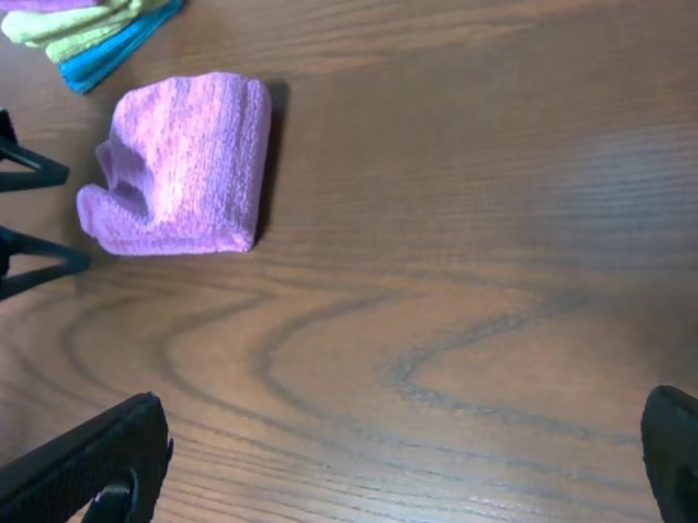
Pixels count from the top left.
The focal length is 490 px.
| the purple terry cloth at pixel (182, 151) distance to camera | 345 mm |
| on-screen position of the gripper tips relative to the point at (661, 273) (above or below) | below |
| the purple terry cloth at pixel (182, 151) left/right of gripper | left |
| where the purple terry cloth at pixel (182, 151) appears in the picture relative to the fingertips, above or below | above |
